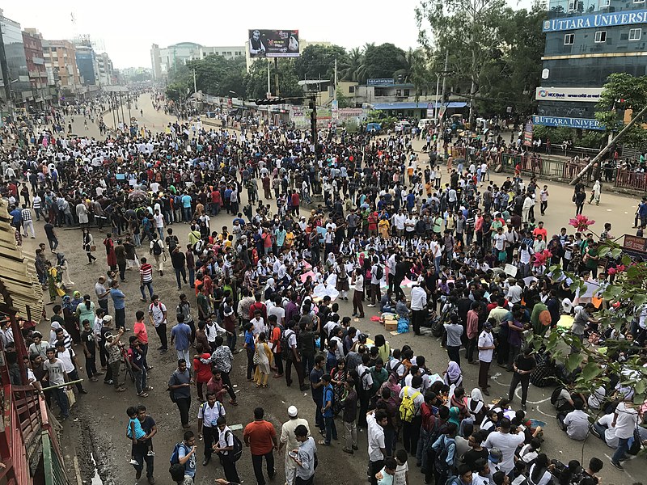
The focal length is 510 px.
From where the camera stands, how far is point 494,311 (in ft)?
30.2

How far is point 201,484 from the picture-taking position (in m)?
7.12

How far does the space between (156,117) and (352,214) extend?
7188 cm

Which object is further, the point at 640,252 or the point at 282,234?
the point at 282,234

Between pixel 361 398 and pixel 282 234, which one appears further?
pixel 282 234

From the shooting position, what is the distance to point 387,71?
6819 cm

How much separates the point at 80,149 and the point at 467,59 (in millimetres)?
29239

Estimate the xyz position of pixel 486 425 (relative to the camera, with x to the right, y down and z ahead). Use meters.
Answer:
(2.05, 2.30, 6.41)

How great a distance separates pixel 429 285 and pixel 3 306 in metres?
8.42

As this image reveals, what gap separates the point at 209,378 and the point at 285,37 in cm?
5938

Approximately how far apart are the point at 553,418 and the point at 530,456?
7.18 feet

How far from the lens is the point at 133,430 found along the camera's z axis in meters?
6.65

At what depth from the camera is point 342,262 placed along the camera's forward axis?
12.4 metres

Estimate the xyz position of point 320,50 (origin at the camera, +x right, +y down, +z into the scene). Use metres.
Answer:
(-0.42, -28.22, 74.94)

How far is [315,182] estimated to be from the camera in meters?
22.7

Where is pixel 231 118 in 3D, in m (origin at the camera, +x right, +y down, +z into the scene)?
(-11.42, -15.45, 63.47)

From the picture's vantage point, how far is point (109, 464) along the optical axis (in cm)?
756

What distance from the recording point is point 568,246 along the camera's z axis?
1279cm

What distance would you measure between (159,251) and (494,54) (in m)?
38.7

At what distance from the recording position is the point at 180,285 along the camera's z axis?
547 inches

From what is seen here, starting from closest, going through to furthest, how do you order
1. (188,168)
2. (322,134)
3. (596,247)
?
(596,247) → (188,168) → (322,134)

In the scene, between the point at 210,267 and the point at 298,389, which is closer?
the point at 298,389

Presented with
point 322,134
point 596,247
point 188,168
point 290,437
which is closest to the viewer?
point 596,247
